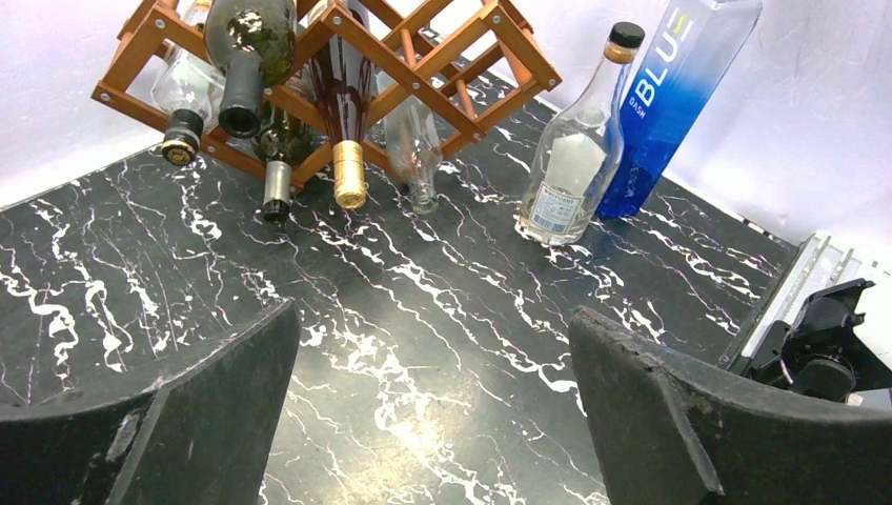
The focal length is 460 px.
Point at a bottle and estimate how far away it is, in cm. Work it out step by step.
Pixel: (581, 142)
Edge pixels: (552, 120), (622, 145)
Size in the image = sqrt((622 - 552)^2 + (145 - 120)^2) = 74 px
Actual size ≈ 7.6 cm
Depth = focal length * actual size / size in the image = 460 * 7.6 / 74 = 47.2 cm
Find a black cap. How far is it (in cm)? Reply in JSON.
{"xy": [627, 34], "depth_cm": 38.6}
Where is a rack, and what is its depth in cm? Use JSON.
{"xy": [156, 28], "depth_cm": 39.8}
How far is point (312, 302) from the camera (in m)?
0.495
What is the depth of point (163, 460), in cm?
7.8
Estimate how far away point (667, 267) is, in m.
0.565
